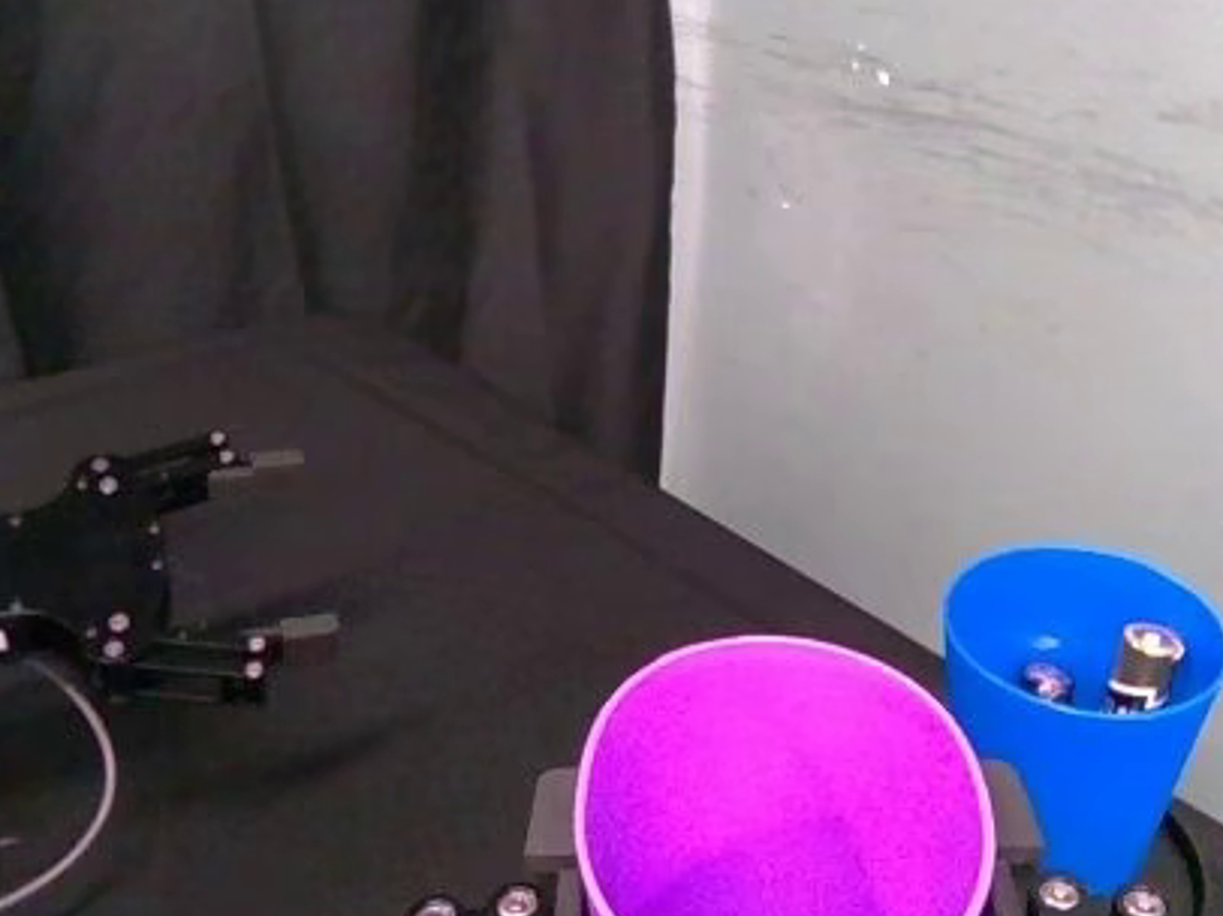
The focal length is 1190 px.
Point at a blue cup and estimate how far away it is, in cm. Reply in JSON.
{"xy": [1088, 724], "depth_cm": 24.3}
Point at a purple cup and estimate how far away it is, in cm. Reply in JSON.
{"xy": [781, 860], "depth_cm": 17.3}
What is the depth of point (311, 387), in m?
0.782
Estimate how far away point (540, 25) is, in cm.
88.8
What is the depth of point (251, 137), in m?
0.813
